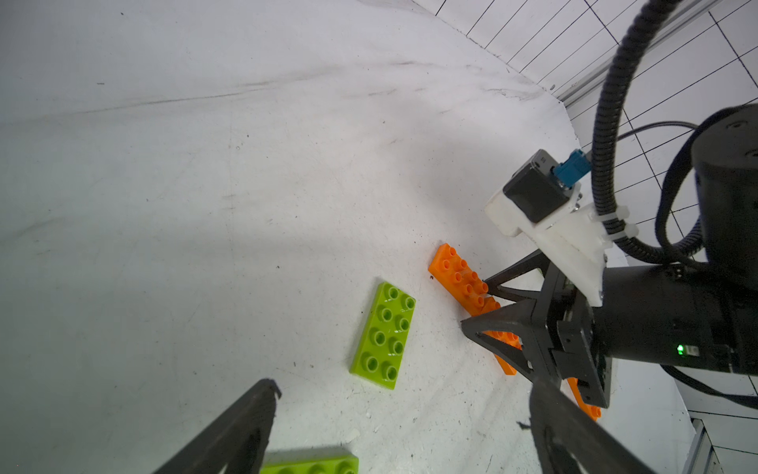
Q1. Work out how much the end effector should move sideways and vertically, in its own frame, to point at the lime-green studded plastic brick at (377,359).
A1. 0.9 centimetres left, then 5.8 centimetres down.

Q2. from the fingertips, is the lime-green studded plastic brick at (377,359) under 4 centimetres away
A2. Nope.

